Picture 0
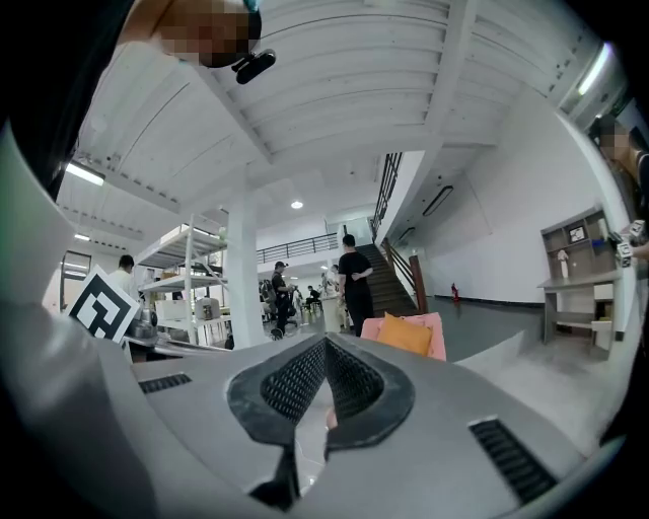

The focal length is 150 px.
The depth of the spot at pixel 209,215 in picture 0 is 18.7 feet.
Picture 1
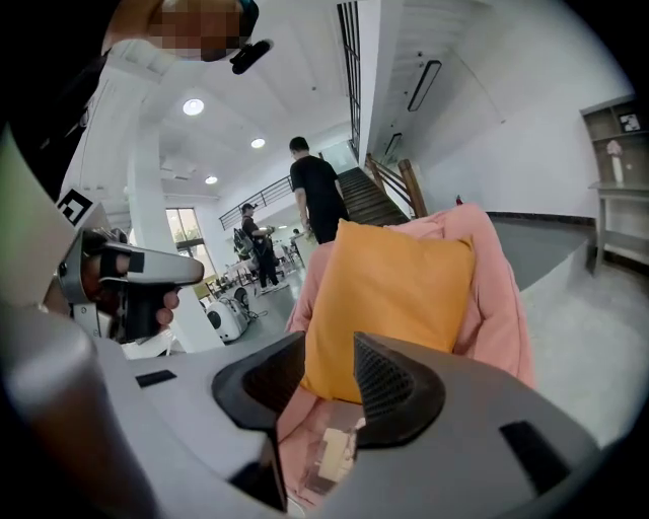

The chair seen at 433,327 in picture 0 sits 2.9 feet from the camera.
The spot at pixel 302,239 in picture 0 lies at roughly 26.4 feet from the camera.
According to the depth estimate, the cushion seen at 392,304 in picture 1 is 0.9 feet from the camera.
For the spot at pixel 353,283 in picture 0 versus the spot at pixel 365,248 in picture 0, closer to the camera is the spot at pixel 353,283 in picture 0.
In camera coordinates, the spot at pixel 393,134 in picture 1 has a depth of 10.5 feet.
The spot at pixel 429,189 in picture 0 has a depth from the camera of 9.0 feet.
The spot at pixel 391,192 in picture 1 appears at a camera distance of 12.6 feet.
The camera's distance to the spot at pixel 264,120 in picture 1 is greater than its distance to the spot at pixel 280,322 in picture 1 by 9.6 feet.
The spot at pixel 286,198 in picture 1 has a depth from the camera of 21.2 feet.
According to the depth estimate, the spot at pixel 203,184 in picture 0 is 5.9 feet from the camera.
